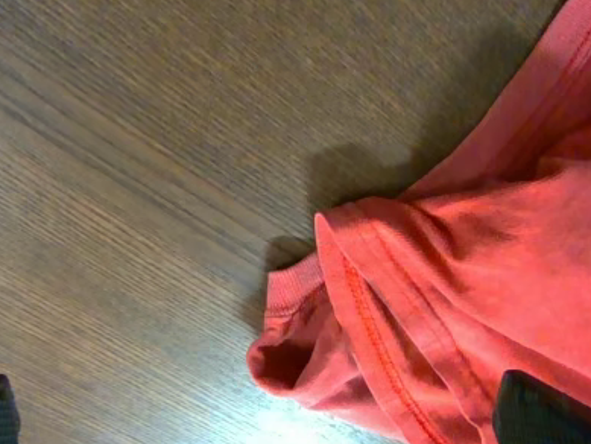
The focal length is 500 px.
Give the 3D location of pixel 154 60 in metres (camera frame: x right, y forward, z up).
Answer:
(-0.053, 0.179, 0.060)

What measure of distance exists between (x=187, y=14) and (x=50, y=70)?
0.054 metres

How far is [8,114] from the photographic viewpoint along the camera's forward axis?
0.176 metres

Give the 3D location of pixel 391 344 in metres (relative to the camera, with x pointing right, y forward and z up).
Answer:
(0.040, 0.212, -0.052)

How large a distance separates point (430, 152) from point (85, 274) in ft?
0.501

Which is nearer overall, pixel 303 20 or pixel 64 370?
pixel 303 20

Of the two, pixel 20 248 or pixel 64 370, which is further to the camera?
pixel 64 370

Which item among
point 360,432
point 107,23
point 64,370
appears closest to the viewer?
point 107,23

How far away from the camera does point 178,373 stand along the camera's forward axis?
224 mm

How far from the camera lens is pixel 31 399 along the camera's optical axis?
21.6 centimetres

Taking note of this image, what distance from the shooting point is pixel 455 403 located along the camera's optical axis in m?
0.224

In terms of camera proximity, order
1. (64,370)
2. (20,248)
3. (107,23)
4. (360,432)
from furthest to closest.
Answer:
(360,432), (64,370), (20,248), (107,23)

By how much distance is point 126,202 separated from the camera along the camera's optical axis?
0.638 feet

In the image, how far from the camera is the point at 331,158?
0.203 metres

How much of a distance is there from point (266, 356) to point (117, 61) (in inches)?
5.28

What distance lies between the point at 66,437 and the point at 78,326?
0.061 meters

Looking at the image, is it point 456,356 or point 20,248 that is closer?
point 20,248

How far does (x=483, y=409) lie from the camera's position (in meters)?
0.224

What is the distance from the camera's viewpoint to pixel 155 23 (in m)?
0.175

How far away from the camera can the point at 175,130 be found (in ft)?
0.619

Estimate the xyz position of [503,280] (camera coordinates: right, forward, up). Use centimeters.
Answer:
(8.1, 19.8, -2.3)

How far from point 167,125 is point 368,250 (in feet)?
0.300

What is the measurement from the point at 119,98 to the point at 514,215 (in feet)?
0.510
